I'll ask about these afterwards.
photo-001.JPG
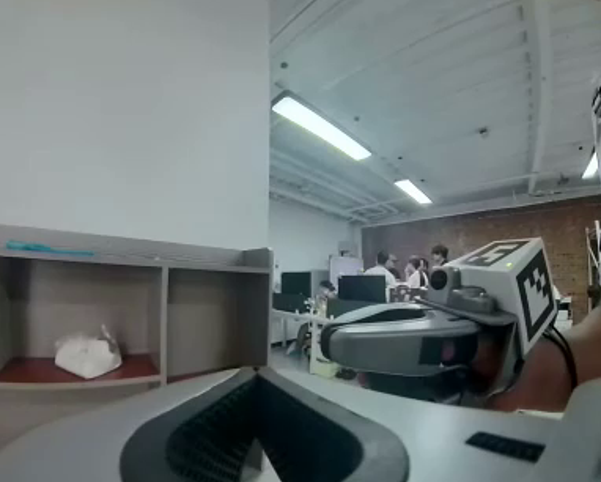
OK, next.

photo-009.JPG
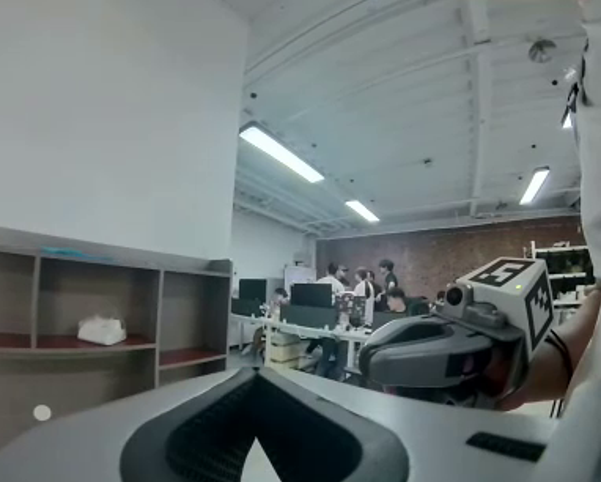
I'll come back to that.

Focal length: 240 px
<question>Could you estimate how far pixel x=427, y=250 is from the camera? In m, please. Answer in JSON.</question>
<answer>{"result_m": 5.00}</answer>
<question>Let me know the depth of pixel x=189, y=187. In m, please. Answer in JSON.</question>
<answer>{"result_m": 0.80}</answer>
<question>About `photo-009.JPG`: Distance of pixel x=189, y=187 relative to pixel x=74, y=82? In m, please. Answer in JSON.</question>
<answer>{"result_m": 0.53}</answer>
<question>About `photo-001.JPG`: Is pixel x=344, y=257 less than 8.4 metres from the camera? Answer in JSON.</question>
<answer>{"result": true}</answer>
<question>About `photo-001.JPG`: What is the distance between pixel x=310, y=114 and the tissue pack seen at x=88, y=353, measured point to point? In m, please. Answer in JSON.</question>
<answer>{"result_m": 1.88}</answer>
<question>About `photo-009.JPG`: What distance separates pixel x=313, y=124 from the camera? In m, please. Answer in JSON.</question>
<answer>{"result_m": 2.41}</answer>
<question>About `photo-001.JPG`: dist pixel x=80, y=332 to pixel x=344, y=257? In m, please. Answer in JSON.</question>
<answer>{"result_m": 4.64}</answer>
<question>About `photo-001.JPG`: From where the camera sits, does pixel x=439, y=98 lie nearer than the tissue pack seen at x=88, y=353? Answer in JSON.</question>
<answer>{"result": false}</answer>
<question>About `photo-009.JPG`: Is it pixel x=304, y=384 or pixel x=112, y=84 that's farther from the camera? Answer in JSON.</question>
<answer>{"result": "pixel x=112, y=84"}</answer>
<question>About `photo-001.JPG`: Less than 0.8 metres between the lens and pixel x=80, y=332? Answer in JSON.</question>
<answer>{"result": true}</answer>
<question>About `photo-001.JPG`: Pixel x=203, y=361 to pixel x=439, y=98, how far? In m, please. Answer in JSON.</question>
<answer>{"result_m": 2.75}</answer>
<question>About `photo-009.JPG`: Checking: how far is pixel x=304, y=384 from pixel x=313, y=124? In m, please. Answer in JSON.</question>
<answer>{"result_m": 2.65}</answer>
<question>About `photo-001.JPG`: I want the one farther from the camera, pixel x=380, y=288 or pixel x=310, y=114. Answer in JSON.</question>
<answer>{"result": "pixel x=380, y=288"}</answer>
